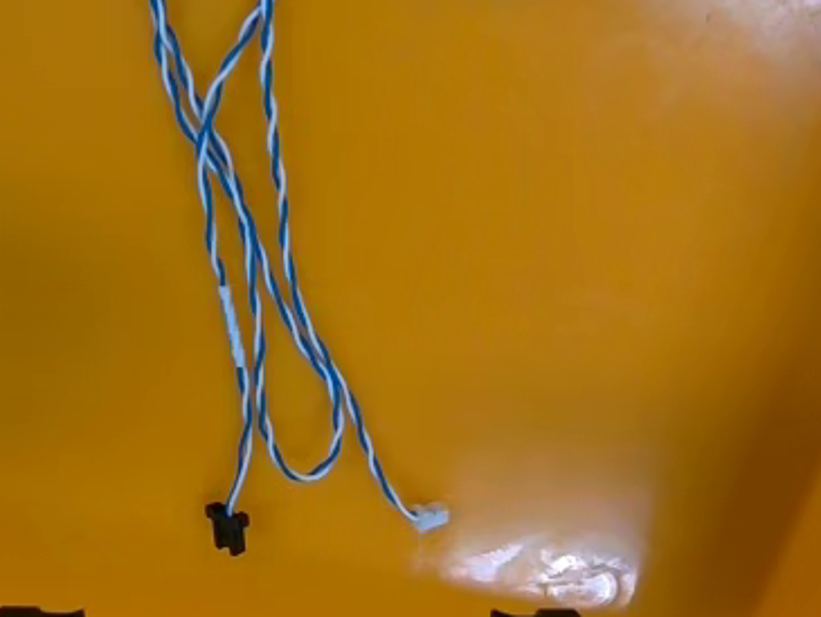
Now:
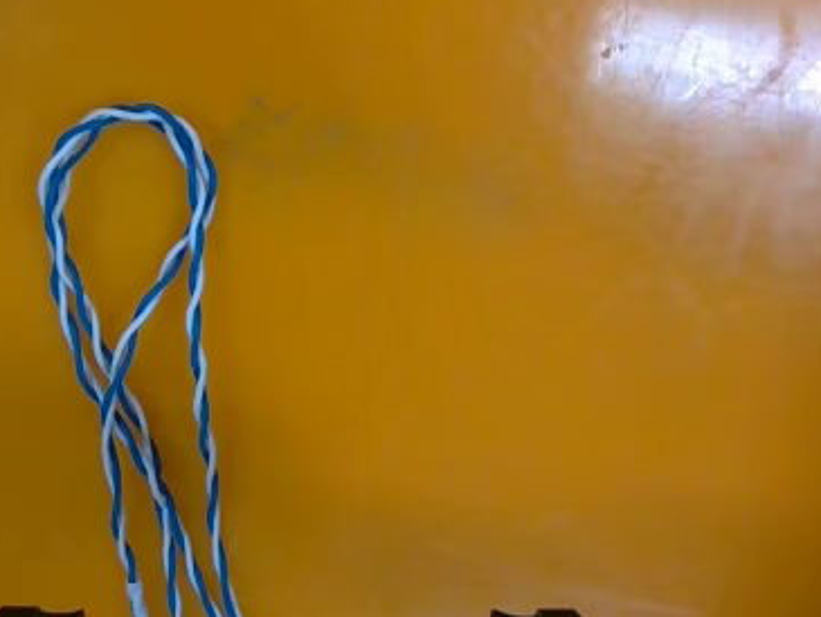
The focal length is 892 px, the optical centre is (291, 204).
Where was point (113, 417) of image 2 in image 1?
[205, 153]
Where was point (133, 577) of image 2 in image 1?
[223, 282]
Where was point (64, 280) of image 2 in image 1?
[165, 44]
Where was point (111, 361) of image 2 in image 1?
[202, 108]
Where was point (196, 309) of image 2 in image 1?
[268, 64]
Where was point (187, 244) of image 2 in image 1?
[260, 12]
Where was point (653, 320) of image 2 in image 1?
[634, 70]
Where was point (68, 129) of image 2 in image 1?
out of view
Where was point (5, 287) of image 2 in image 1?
[120, 51]
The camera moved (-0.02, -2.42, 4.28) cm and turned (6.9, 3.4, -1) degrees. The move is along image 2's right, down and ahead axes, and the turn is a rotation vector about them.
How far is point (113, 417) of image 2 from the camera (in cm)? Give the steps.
Match in image 1: (205, 153)
Lens distortion: small
Without the rotation = (205, 153) rotated by (-6.9, -3.4, 1) degrees = (151, 259)
Disparity in y = 259 − 417 = -158 px
Pixels from centre = 259 − 204 = 55 px
Depth = (focal length × move down − pixels from centre × move ahead) ÷ disparity = (892 × (-2.42) − 55 × 4.28) ÷ (-158) = (-2158.64 − 235.4) ÷ (-158) = -2394.04 ÷ (-158) = 15.2 cm
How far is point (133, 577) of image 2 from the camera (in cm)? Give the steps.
Match in image 1: (223, 282)
Lens distortion: small
Without the rotation = (223, 282) rotated by (-6.9, -3.4, 1) degrees = (165, 391)
Disparity in y = 391 − 577 = -186 px
Pixels from centre = 391 − 204 = 187 px
Depth = (focal length × move down − pixels from centre × move ahead) ÷ disparity = (892 × (-2.42) − 187 × 4.28) ÷ (-186) = (-2158.64 − 800.36) ÷ (-186) = -2959 ÷ (-186) = 15.9 cm
